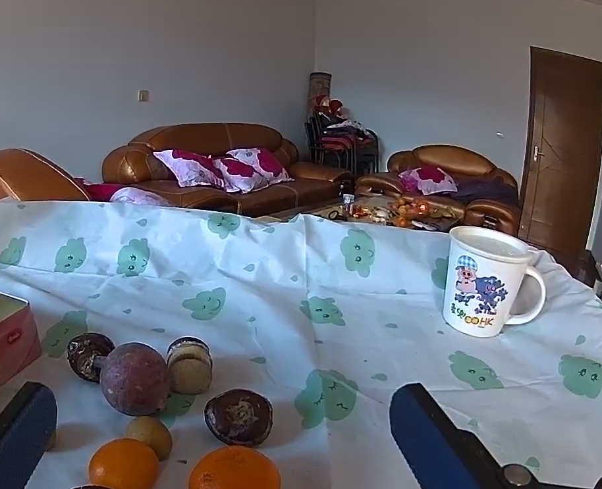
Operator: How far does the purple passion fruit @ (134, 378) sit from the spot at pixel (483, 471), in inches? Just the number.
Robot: 8.4
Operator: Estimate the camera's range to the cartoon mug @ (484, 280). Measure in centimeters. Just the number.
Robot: 38.0
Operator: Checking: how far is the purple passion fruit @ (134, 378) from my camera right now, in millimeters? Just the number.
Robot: 223
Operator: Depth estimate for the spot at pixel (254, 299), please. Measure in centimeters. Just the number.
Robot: 41.7
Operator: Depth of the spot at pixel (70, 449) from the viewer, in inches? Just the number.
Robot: 7.8
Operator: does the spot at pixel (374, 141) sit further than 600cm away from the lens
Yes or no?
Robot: No
